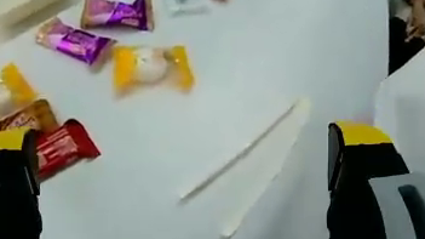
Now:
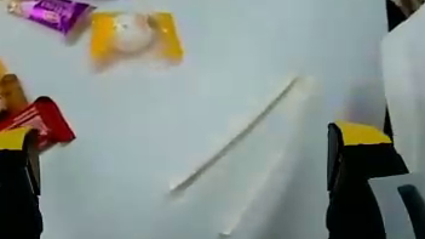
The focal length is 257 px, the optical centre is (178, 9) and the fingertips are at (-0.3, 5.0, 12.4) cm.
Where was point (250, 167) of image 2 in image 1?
[252, 178]
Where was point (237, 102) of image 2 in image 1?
[242, 124]
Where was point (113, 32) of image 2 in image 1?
[133, 64]
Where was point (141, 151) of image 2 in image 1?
[155, 165]
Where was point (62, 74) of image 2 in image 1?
[88, 100]
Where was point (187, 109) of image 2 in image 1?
[197, 131]
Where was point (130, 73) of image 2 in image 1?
[148, 99]
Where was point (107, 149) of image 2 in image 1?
[126, 164]
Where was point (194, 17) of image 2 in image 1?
[205, 48]
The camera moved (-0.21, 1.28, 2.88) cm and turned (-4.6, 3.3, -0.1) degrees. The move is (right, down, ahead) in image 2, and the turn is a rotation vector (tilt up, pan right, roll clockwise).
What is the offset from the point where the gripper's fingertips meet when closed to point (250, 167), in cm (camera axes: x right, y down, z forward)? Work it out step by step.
Same point in image 1: (252, 178)
Lens distortion: too large to triangulate
Depth ≈ 13.9 cm
Right of the camera ≈ 4.7 cm
Down from the camera ≈ 10.2 cm
Offset = (right, down, depth) − fingertips = (4.7, 10.2, 13.9) − (-0.3, 5.0, 12.4) = (5.0, 5.2, 1.5) cm
Would closing now pinch that exact spot? no
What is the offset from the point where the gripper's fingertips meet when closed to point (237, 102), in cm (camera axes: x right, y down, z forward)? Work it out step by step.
Same point in image 1: (242, 124)
Lens distortion: too large to triangulate
Depth ≈ 17.7 cm
Right of the camera ≈ 4.4 cm
Down from the camera ≈ 6.9 cm
Offset = (right, down, depth) − fingertips = (4.4, 6.9, 17.7) − (-0.3, 5.0, 12.4) = (4.7, 1.9, 5.3) cm
Would closing now pinch that exact spot? no
